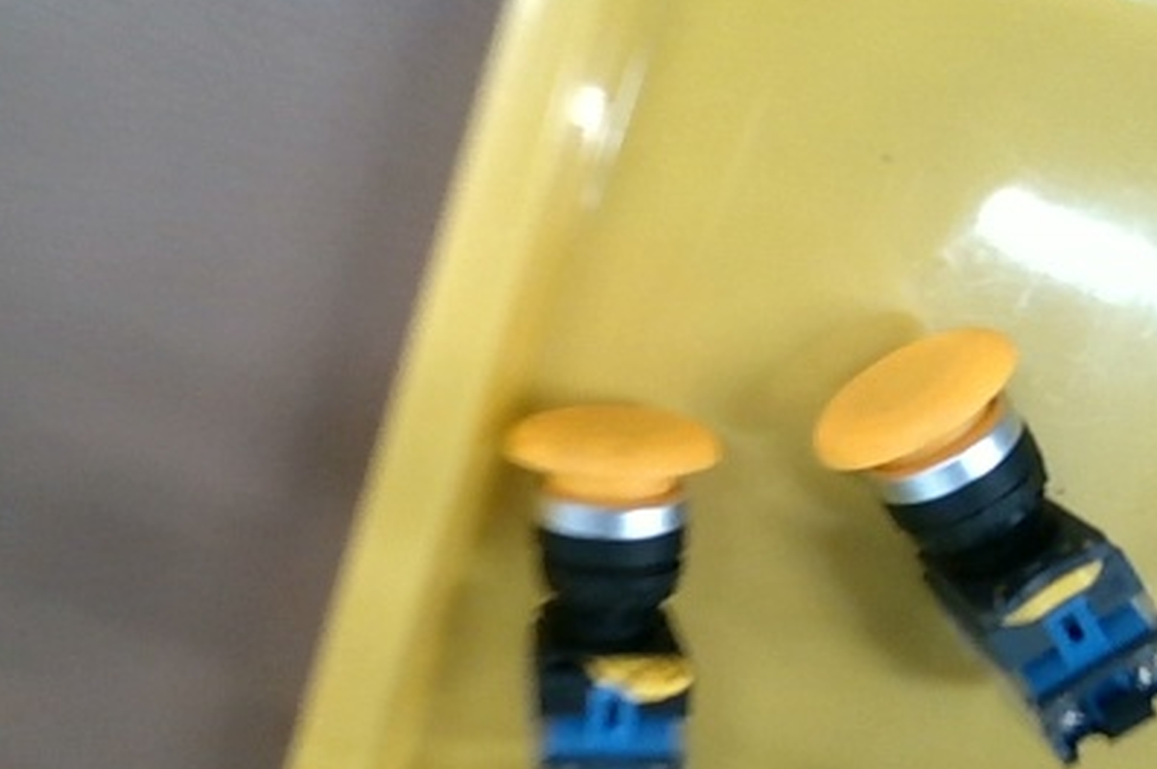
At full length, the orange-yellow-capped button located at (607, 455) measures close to 3.9cm.
